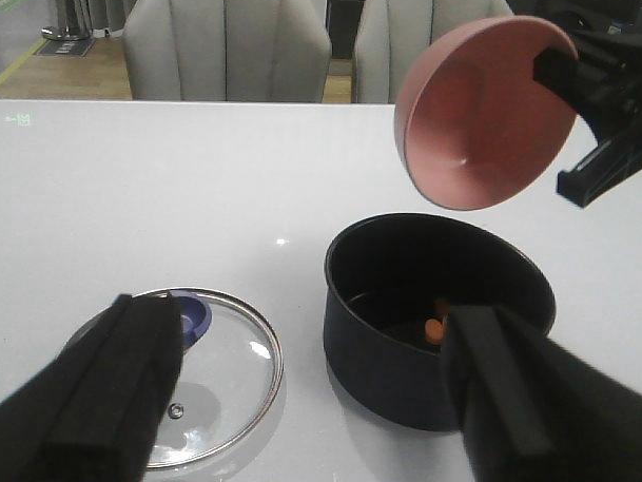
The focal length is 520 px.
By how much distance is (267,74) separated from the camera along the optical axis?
50.84 inches

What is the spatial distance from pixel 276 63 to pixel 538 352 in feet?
4.192

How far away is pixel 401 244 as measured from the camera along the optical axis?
47.2 cm

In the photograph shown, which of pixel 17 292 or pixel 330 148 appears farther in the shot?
pixel 330 148

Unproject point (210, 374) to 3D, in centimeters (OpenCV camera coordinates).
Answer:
(-8.7, 10.5, 41.3)

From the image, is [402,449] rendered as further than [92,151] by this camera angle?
No

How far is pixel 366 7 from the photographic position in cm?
125.6

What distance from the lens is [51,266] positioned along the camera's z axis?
0.502m

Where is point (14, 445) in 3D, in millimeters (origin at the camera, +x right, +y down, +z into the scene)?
(-38, 25, 66)

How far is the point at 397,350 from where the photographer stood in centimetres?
33.7

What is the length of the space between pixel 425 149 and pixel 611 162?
0.123m

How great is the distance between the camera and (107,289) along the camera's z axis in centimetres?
48.2

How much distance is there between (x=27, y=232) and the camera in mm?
542

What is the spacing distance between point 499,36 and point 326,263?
19.6cm

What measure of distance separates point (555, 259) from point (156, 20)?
1000mm

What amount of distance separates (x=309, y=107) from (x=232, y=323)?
1.747 feet

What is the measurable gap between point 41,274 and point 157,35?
844 mm

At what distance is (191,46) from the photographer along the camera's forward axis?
123.5 cm

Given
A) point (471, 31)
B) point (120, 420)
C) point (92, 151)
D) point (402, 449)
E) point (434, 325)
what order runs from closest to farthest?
1. point (120, 420)
2. point (471, 31)
3. point (402, 449)
4. point (434, 325)
5. point (92, 151)

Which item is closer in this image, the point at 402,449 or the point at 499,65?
the point at 499,65

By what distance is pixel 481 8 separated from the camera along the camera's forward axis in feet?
4.287

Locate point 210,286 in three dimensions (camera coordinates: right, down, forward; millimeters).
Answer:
(-106, 43, 496)

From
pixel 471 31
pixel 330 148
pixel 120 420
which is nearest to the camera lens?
pixel 120 420
